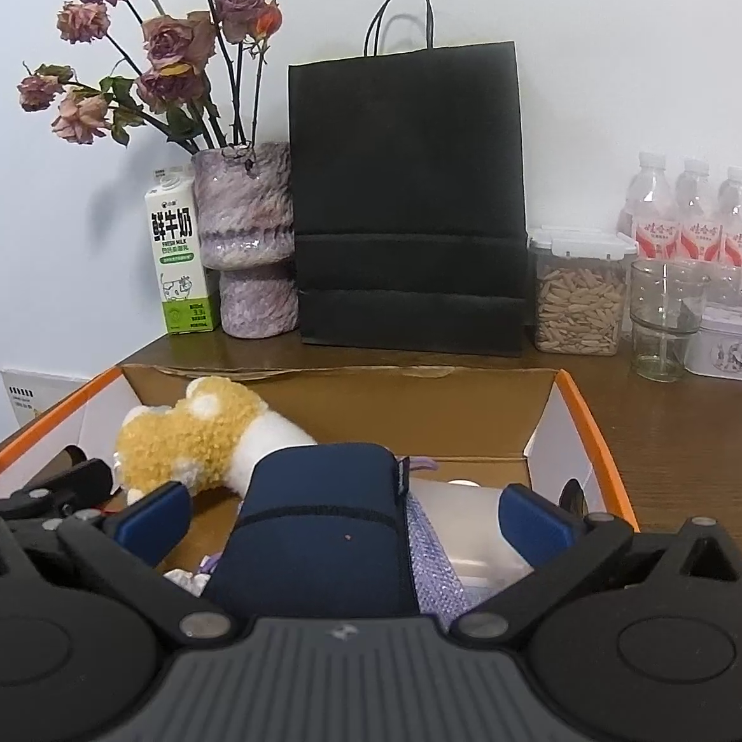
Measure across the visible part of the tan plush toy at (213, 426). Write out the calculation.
Real span ~ 6.9 cm
Endpoints: (211, 376), (217, 486)
Span in pixels = sqrt((217 - 211)**2 + (486 - 376)**2) = 110 px
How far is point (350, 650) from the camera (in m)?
0.051
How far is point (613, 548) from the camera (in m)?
0.072
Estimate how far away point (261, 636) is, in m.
0.053
